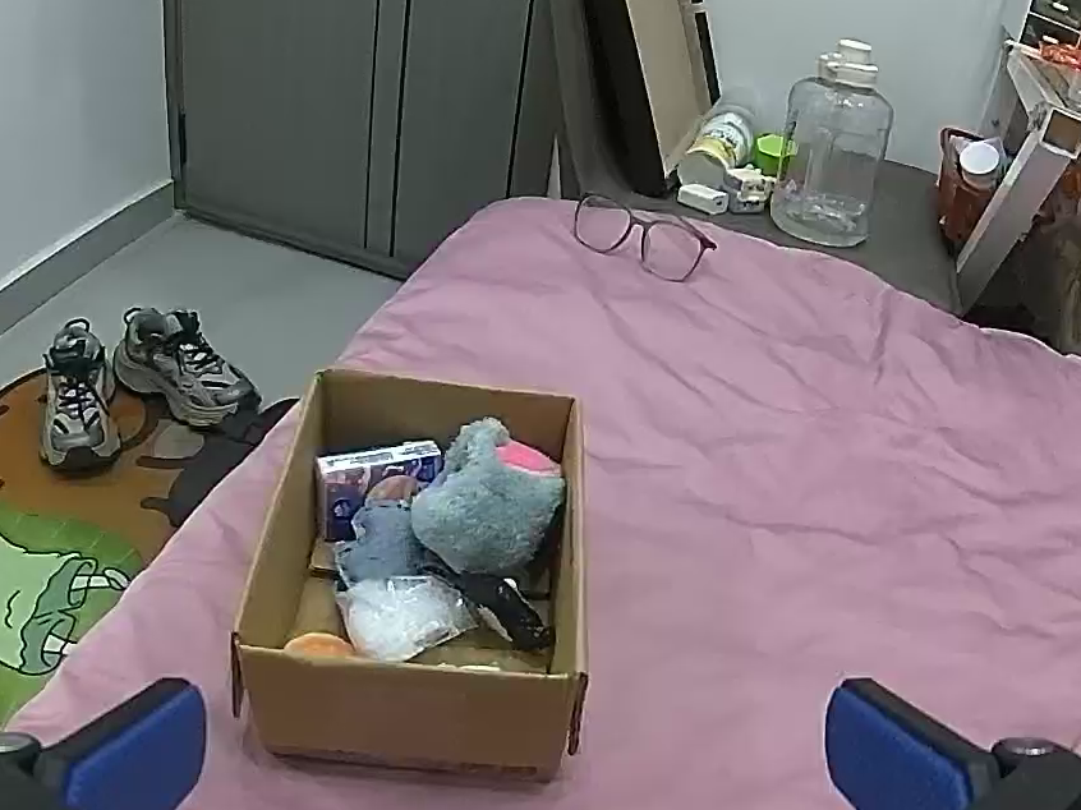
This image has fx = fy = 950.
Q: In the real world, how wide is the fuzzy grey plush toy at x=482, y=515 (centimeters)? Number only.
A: 6.2
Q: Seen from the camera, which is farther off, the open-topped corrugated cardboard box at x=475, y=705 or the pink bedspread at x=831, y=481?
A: pink bedspread
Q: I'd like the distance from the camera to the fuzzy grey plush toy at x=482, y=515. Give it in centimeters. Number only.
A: 49.0
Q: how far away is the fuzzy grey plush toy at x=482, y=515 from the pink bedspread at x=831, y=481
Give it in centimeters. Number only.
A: 28.8
